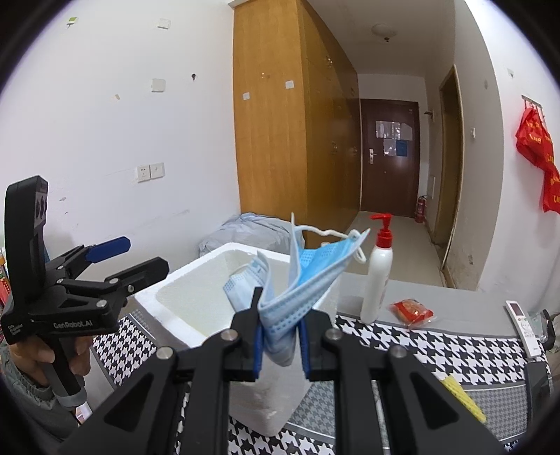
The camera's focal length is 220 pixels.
Q: Hey, which is nearer the camera, point (228, 223) or point (286, 242)?
A: Point (286, 242).
Q: Depth estimate for point (439, 218), please. (Unit: feet)
A: 6.9 ft.
Q: Now find how far point (228, 223) is from point (253, 249). (Unit: feet)
A: 4.4 ft.
Q: Looking at this photo, what's the depth of point (253, 249) in feet?
A: 1.0 ft.
Q: Tell me how far into the scene point (426, 146) sits, measured from the camera. (Unit: feet)
A: 8.8 ft.
Q: distance point (439, 218) and point (286, 242)
(Unit: feet)
A: 6.8 ft.
